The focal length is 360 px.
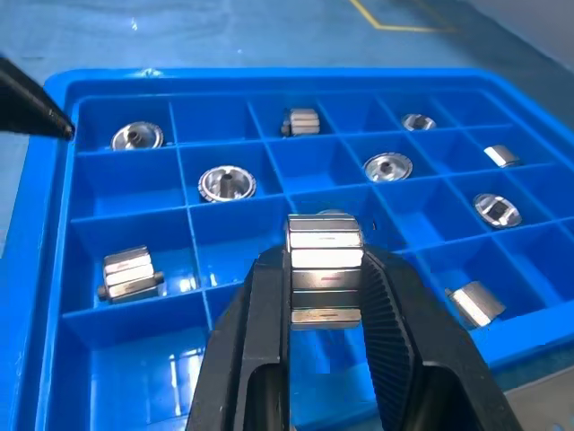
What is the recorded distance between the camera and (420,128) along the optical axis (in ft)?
0.893

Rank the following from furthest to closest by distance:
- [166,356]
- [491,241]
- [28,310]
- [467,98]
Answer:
1. [467,98]
2. [491,241]
3. [166,356]
4. [28,310]

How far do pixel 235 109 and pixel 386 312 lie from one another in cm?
18.9

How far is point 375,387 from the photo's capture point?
0.261 feet

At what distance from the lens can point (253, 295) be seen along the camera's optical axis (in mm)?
73

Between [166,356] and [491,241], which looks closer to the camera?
[166,356]

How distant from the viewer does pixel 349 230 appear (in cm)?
9.9

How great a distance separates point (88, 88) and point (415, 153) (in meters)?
0.204

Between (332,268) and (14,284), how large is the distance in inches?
4.16

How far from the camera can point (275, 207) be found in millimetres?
193

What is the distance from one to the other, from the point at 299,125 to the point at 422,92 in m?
0.105

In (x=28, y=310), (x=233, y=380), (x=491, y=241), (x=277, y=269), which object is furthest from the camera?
(x=491, y=241)

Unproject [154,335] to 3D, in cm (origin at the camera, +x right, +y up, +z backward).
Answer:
(-5.7, -5.4, -15.9)

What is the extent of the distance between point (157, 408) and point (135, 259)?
63mm

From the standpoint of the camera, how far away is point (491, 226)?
0.723 ft

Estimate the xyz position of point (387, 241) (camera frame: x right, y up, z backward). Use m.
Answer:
(0.059, -0.016, -0.199)

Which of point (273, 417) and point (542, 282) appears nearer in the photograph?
point (273, 417)

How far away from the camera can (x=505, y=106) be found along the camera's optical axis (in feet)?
0.891

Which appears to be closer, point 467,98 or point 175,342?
point 175,342

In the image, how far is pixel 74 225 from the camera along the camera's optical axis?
5.99 inches

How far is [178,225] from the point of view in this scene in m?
0.179

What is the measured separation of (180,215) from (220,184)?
3.9cm

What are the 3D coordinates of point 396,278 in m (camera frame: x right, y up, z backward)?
(0.025, -0.014, -0.077)
